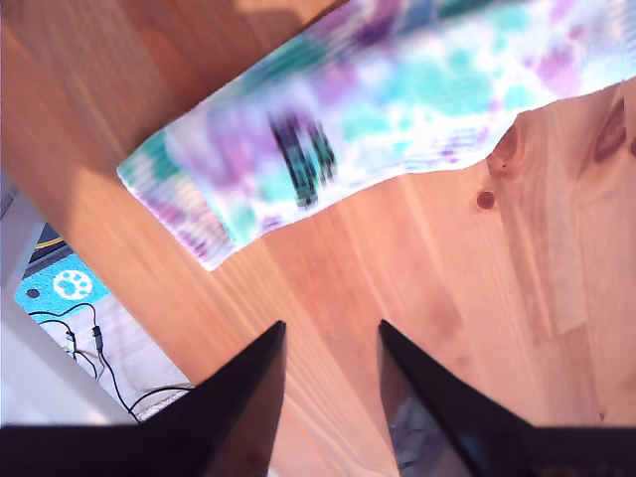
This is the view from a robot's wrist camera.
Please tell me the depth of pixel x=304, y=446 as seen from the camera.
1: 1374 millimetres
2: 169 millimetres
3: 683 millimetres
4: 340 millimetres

4: 340 millimetres

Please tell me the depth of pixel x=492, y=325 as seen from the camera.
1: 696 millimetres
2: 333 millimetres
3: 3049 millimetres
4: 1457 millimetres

2: 333 millimetres

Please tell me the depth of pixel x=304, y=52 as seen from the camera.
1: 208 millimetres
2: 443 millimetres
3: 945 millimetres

1: 208 millimetres

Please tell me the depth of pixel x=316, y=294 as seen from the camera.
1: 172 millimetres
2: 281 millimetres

2: 281 millimetres

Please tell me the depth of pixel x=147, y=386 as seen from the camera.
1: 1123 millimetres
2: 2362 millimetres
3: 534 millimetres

1: 1123 millimetres

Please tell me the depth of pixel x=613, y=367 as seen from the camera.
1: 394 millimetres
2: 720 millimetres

1: 394 millimetres

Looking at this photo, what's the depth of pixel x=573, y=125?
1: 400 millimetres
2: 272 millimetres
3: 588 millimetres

2: 272 millimetres

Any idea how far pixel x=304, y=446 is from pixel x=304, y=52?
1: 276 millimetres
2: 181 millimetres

1: 276 millimetres

